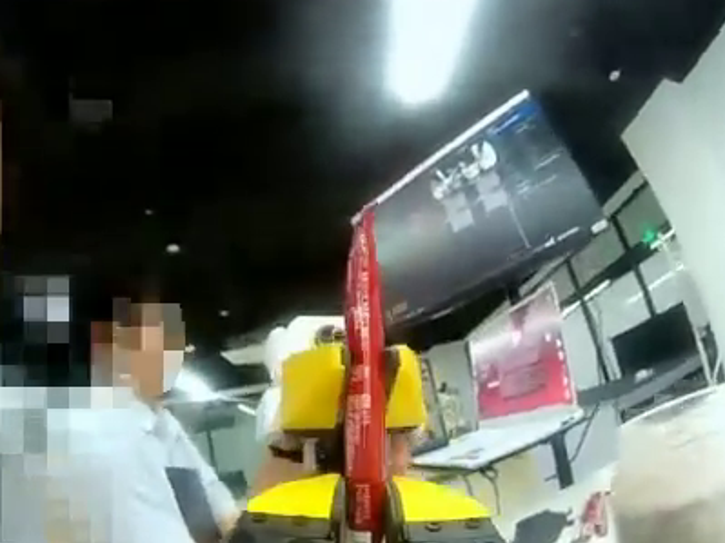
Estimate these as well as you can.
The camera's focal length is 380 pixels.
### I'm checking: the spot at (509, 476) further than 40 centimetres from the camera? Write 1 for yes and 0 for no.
1

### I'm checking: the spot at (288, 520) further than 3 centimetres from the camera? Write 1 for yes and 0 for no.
1

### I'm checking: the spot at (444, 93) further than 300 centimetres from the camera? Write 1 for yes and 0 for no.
0

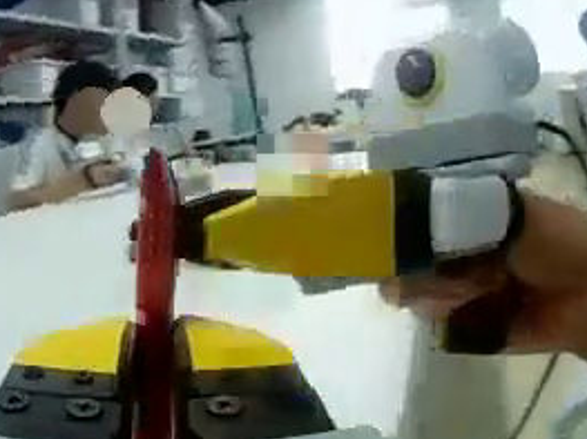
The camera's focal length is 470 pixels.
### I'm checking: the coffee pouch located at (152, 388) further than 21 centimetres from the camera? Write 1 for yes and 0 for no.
0

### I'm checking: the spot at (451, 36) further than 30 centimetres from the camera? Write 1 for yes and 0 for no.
0

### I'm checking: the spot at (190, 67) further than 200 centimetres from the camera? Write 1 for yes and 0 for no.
1

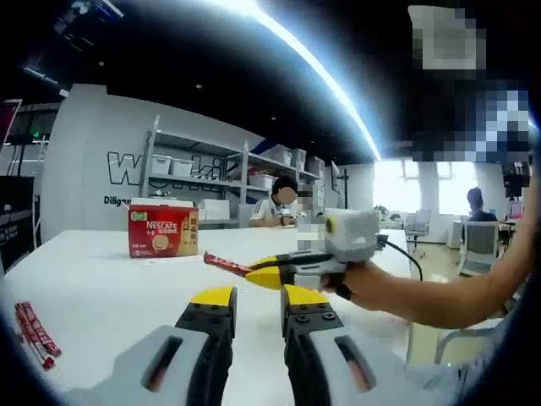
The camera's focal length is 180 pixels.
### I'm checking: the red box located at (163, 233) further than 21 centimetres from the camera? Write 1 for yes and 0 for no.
1

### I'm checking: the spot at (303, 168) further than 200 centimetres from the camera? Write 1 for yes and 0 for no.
1

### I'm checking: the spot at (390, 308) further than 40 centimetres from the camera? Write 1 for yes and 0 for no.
0

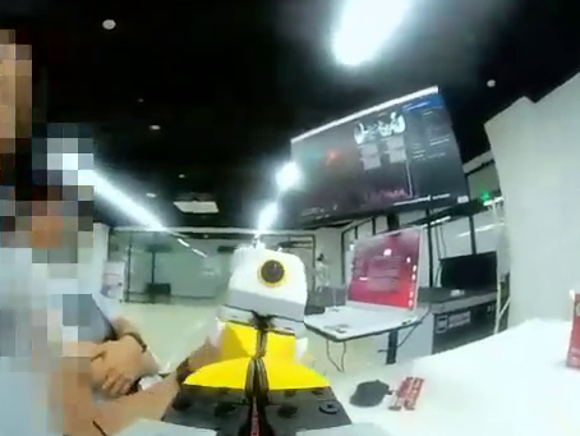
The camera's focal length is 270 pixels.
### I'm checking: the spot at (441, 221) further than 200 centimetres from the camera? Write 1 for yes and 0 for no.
1

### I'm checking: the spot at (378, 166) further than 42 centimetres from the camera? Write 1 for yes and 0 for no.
1

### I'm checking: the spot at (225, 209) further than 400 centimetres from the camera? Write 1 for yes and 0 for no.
1

